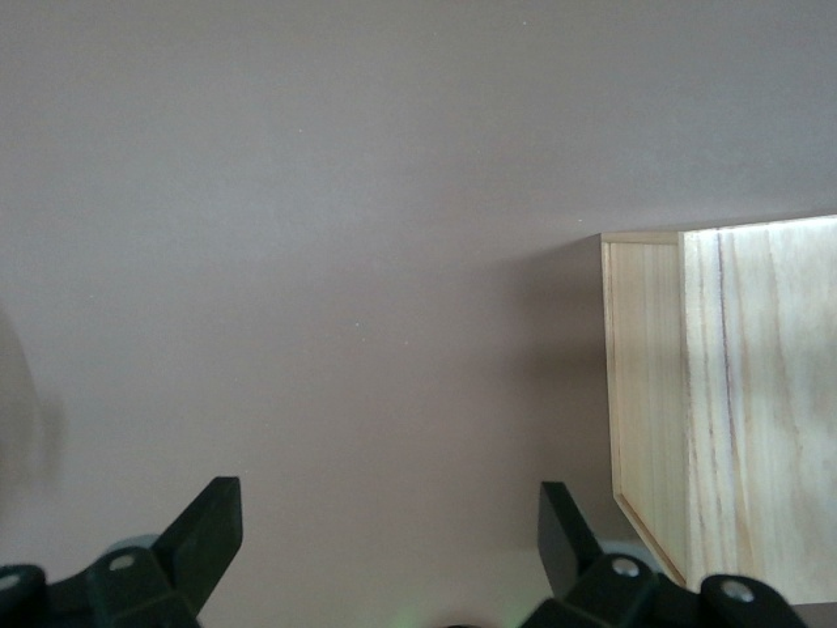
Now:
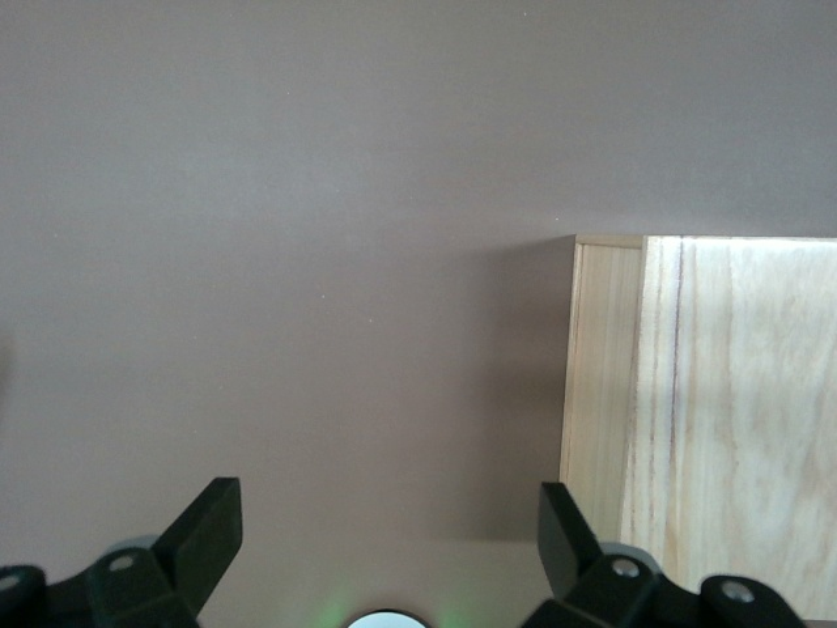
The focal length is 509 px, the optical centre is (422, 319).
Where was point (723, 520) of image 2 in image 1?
[794, 506]
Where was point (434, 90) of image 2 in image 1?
[444, 109]
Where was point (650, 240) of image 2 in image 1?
[686, 236]
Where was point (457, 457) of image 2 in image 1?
[507, 467]
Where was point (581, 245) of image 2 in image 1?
[608, 243]
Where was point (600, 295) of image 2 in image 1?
[636, 292]
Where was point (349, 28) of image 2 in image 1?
[353, 59]
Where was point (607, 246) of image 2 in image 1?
[637, 243]
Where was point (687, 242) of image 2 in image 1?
[723, 233]
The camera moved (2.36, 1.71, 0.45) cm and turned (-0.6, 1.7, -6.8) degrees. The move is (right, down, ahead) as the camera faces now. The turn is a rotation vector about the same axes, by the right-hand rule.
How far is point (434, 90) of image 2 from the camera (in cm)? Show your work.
In image 1: (444, 109)
Lens distortion: small
Without the rotation = (444, 109) rotated by (0.6, -1.7, 6.8) degrees = (454, 106)
Shift in x = 454 - 434 = 20 px
Pixels from centre = 454 - 422 = 32 px
Depth = (focal length · move right - pixels from centre · move ahead) / shift = (509 · 2.36 - 32 · 0.45) / 20 = (1201.24 - 14.4) / 20 = 1186.84 / 20 = 59.3 cm
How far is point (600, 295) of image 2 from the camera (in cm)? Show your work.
In image 1: (636, 292)
Lens distortion: small
Without the rotation = (636, 292) rotated by (0.6, -1.7, 6.8) degrees = (621, 311)
Shift in x = 621 - 600 = 21 px
Pixels from centre = 621 - 422 = 199 px
Depth = (focal length · move right - pixels from centre · move ahead) / shift = (509 · 2.36 - 199 · 0.45) / 21 = (1201.24 - 89.55) / 21 = 1111.69 / 21 = 52.9 cm
